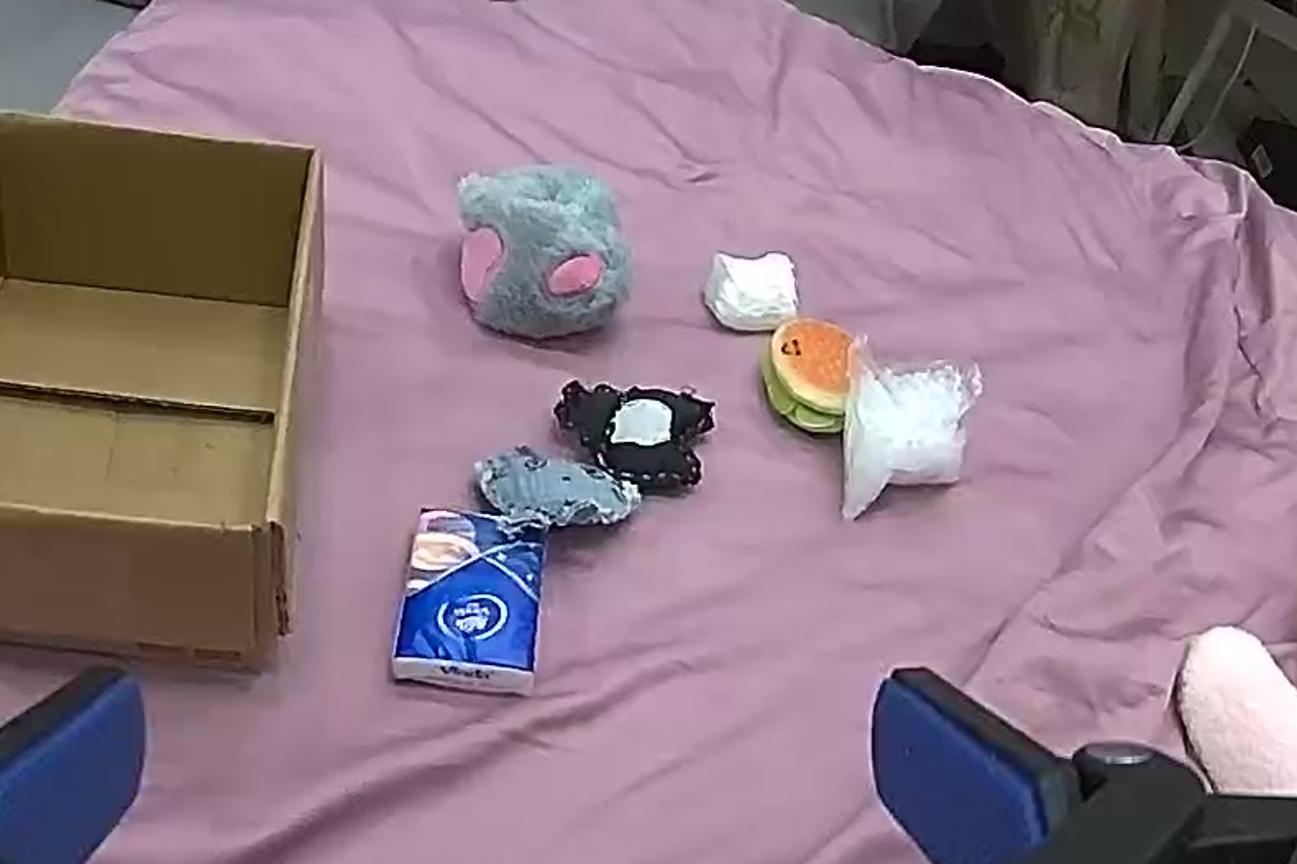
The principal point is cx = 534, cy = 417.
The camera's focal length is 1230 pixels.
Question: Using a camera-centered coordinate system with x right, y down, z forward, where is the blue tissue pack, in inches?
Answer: [-0.6, 2.7, 18.1]

